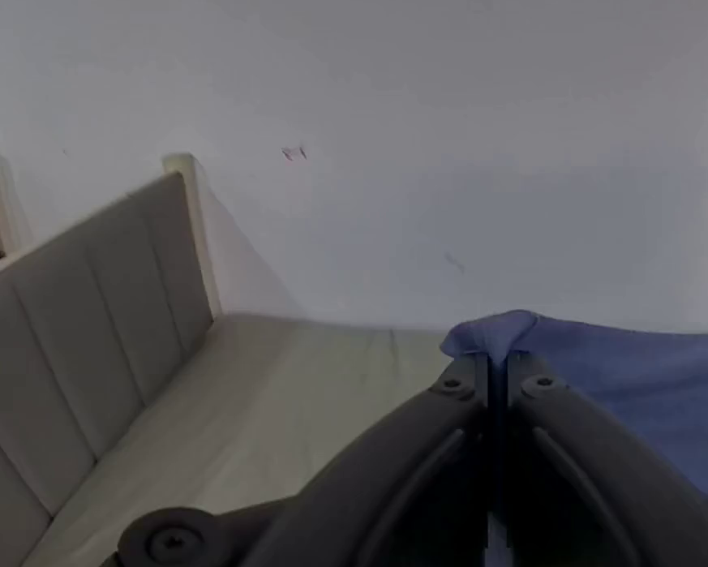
pixel (105, 77) vs pixel (354, 84) farther:
pixel (105, 77)
depth offset pixel (233, 345) relative to pixel (219, 6):
22.1cm
pixel (538, 136) vs pixel (329, 362) nearer:
pixel (538, 136)
